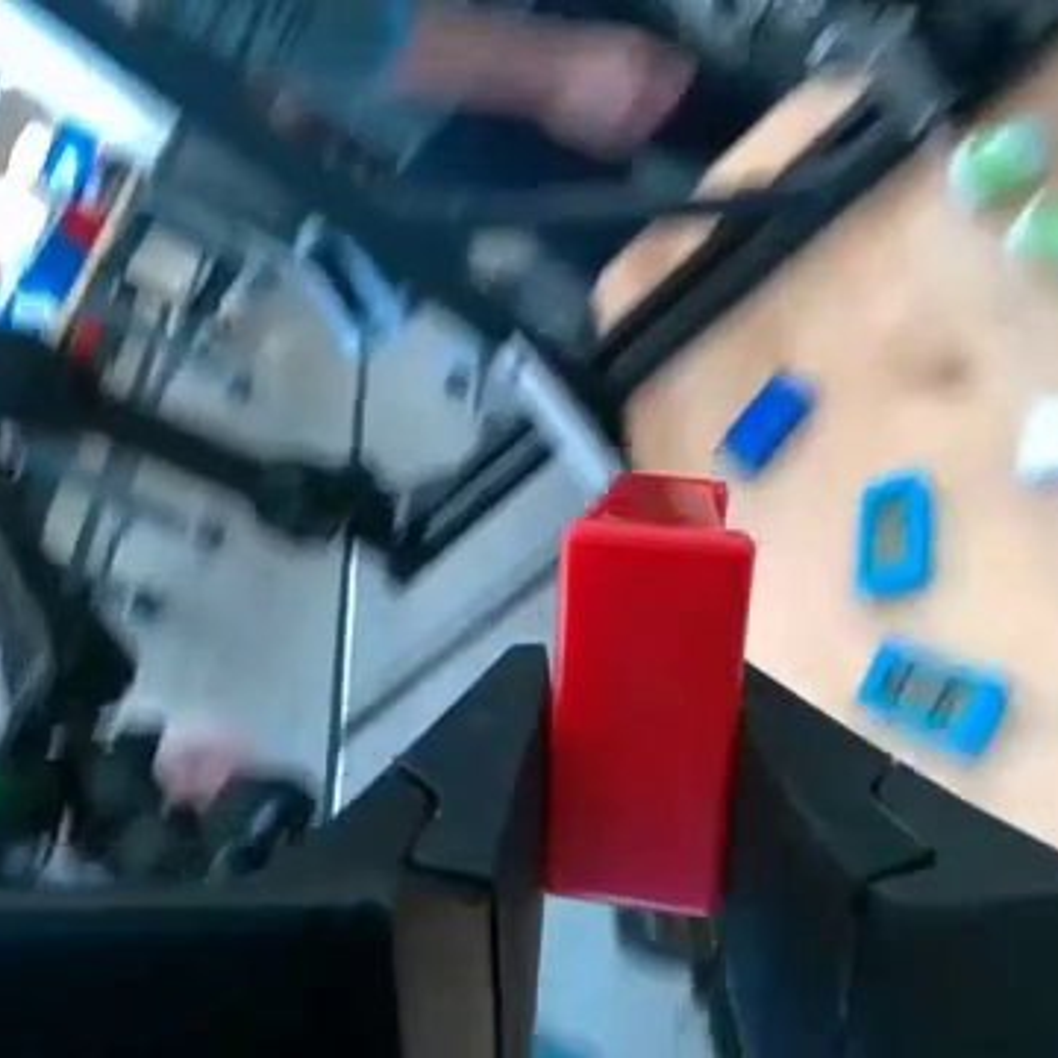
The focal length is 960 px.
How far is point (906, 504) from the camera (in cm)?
50.7
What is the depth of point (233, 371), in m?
5.377
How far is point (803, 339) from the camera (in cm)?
65.1
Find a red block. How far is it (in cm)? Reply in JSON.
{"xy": [659, 568], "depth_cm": 8.1}
